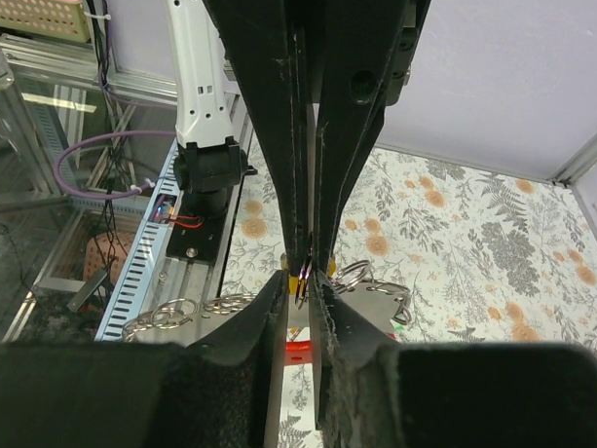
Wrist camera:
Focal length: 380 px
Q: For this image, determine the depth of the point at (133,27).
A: 27.1 inches
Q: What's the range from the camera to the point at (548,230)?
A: 29.0 inches
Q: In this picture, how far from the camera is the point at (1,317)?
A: 17.5 inches
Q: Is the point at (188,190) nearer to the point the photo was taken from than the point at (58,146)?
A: yes
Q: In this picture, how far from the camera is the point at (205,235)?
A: 22.1 inches
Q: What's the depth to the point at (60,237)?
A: 20.6 inches
